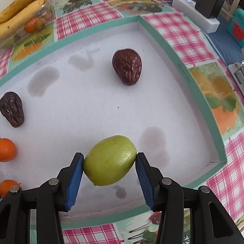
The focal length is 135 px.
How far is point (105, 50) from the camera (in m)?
0.178
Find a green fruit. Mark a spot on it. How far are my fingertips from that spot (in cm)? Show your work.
Where the fingertips would meet: pixel (109, 158), depth: about 12.9 cm
Green fruit: pixel (109, 160), depth: about 10.4 cm
Ahead = object depth - fingertip depth = 10.4 - 12.9 = -2.5 cm
Right of the fingertips: about 0.0 cm
Down from the fingertips: about -0.5 cm
Straight-line distance = sqrt(ahead^2 + right^2 + down^2) = sqrt((-2.5)^2 + 0.0^2 + (-0.5)^2) = 2.5 cm
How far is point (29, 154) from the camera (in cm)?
15.7
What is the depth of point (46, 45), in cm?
19.8
